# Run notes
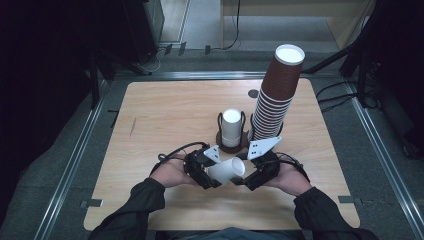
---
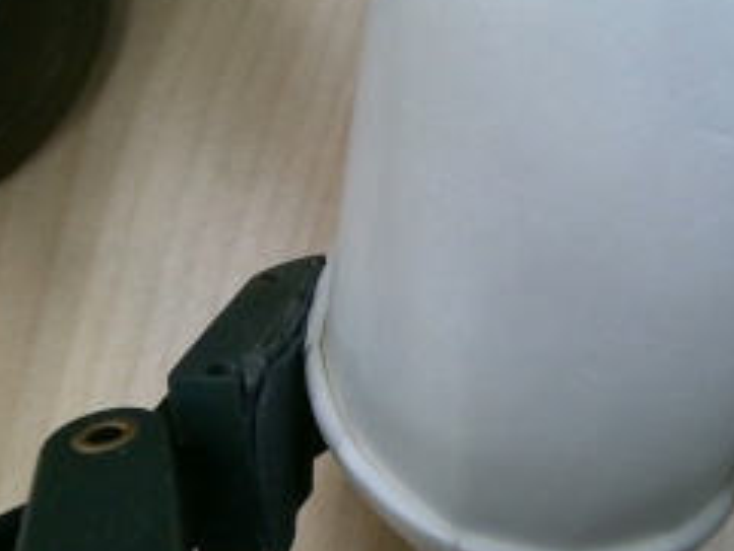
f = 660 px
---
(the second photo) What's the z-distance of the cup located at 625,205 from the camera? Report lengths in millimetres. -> 52 millimeters
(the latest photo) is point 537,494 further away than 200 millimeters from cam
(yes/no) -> No
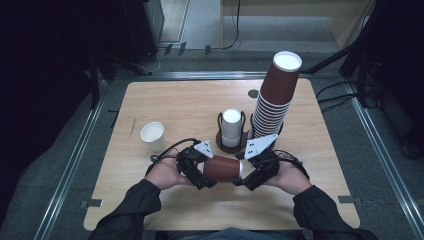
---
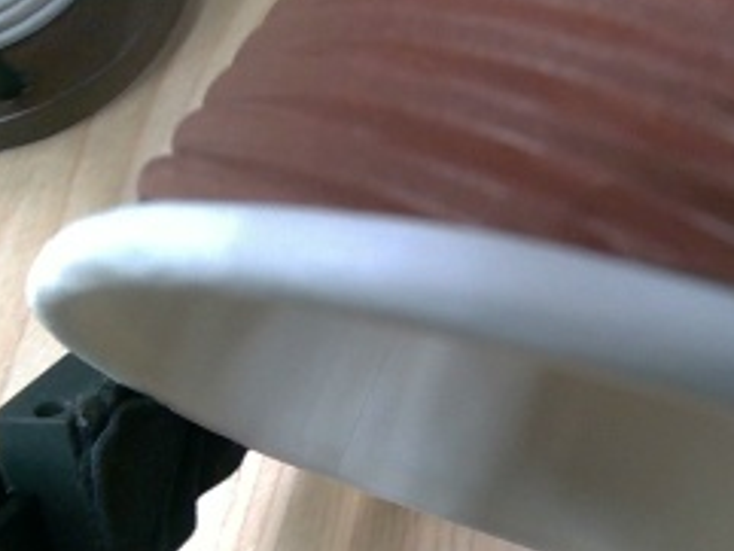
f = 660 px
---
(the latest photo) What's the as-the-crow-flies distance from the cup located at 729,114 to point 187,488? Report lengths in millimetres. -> 77 millimeters
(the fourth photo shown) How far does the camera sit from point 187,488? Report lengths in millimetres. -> 89 millimeters
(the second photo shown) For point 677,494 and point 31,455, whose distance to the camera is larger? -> Point 31,455
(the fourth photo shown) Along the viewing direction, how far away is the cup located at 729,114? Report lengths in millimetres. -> 41 millimeters
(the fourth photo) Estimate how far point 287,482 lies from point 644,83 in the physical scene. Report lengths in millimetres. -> 125 millimeters
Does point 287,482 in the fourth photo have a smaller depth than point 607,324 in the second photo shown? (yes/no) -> No
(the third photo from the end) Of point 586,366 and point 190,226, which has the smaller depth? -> Point 586,366
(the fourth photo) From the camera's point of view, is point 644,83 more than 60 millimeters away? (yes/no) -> No
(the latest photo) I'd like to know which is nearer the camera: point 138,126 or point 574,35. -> Point 574,35
